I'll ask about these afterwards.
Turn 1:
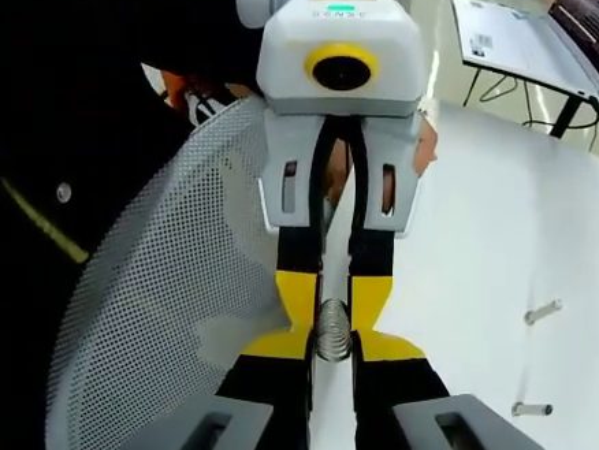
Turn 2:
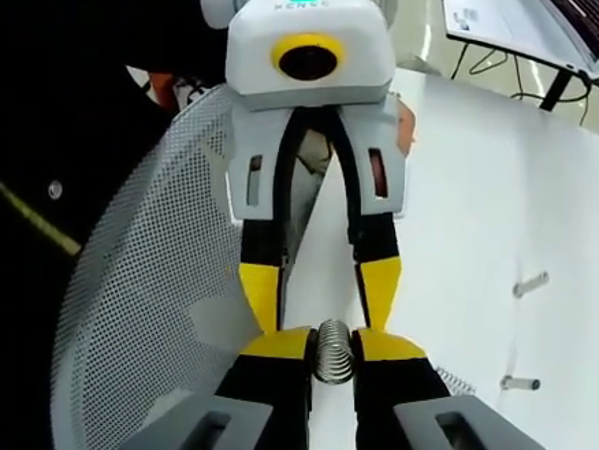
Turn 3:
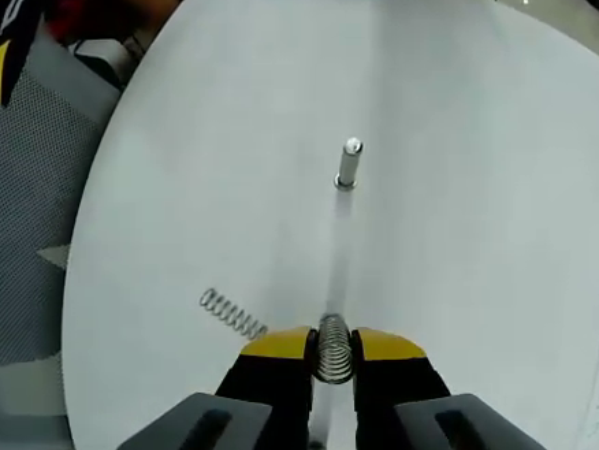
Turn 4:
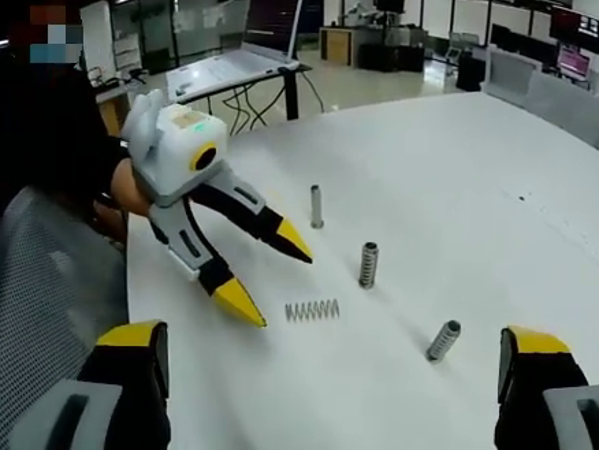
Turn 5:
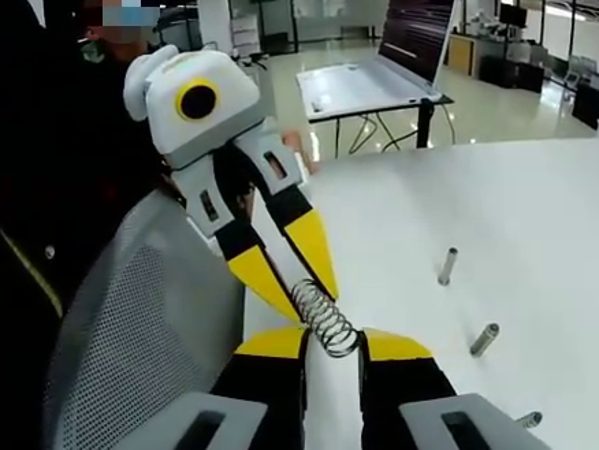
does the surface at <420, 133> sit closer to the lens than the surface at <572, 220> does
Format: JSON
{"value": false}

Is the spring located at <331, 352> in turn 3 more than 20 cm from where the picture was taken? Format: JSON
{"value": false}

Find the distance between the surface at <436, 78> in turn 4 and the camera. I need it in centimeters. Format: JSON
{"value_cm": 412.0}

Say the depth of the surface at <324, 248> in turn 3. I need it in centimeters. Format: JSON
{"value_cm": 21.0}

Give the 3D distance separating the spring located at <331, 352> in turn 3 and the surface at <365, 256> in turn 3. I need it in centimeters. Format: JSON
{"value_cm": 11.3}

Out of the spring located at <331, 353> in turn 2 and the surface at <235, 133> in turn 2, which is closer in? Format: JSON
{"value": "spring located at <331, 353> in turn 2"}

